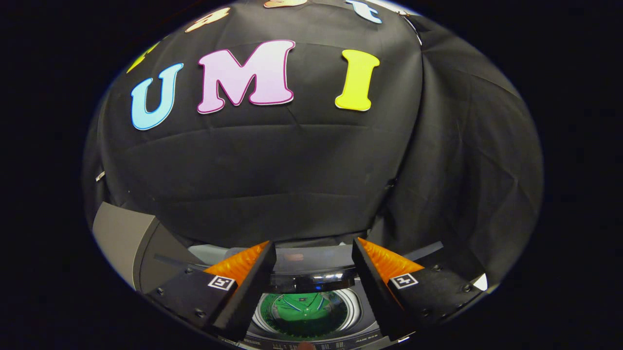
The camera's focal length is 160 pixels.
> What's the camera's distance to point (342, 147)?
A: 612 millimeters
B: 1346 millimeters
A: 612 millimeters
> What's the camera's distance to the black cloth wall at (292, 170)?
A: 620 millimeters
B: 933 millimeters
A: 620 millimeters
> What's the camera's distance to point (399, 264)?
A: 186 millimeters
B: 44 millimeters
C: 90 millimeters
C: 90 millimeters
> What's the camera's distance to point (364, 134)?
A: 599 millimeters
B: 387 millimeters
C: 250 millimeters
A: 599 millimeters
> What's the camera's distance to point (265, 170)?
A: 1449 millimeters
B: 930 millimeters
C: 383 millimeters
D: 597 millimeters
D: 597 millimeters
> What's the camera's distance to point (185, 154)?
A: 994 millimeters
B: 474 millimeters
B: 474 millimeters
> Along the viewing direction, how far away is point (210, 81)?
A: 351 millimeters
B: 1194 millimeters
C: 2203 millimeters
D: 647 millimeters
A: 351 millimeters
